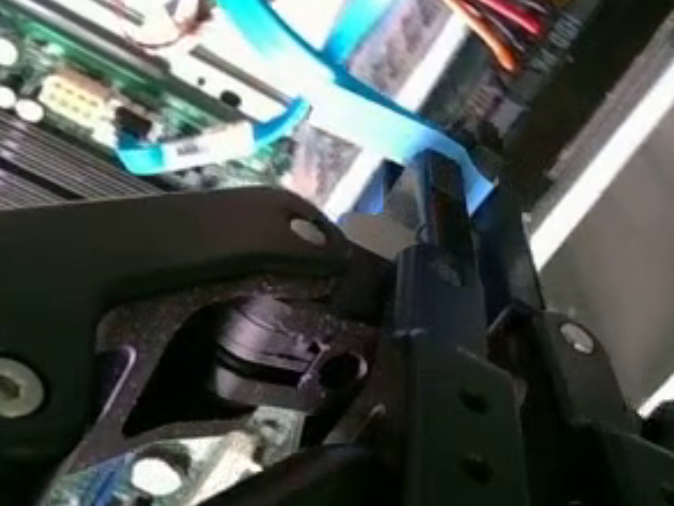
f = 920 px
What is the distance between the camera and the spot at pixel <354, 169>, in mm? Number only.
191
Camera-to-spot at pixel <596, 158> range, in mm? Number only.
178
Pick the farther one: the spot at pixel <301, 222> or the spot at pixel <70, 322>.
spot at pixel <301, 222>
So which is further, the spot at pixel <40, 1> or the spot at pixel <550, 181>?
spot at pixel <40, 1>
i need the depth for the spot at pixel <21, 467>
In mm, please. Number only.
69
